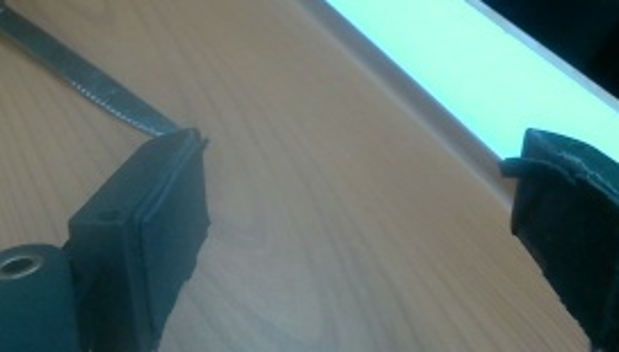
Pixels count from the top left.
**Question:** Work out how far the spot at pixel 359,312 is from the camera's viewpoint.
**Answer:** 174 millimetres

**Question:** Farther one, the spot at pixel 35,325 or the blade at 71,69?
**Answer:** the blade at 71,69

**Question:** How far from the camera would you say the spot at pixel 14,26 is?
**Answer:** 209 millimetres

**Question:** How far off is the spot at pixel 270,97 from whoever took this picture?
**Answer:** 242 millimetres

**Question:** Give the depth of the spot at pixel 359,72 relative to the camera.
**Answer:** 289 millimetres

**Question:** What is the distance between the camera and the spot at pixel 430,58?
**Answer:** 348 millimetres

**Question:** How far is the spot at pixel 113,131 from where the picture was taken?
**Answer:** 192 millimetres

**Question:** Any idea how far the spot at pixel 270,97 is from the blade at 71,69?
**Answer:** 88 millimetres

